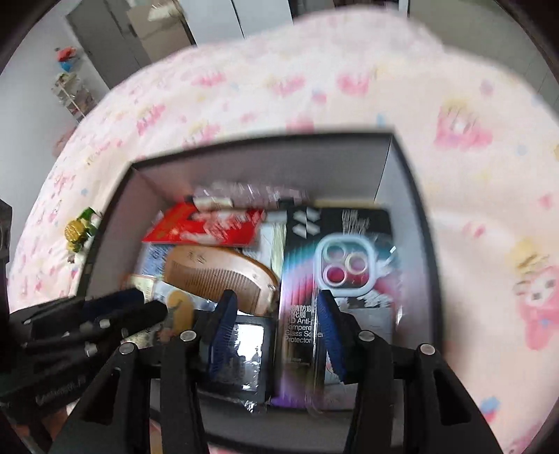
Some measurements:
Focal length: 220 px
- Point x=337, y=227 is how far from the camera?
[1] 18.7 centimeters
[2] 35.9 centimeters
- [1] 18.7 centimeters
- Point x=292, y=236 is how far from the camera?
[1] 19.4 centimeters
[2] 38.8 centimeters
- [1] 19.4 centimeters
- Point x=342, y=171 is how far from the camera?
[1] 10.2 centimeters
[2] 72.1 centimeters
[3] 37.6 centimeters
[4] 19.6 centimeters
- [4] 19.6 centimeters
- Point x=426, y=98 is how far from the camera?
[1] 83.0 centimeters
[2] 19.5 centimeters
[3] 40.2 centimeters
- [2] 19.5 centimeters
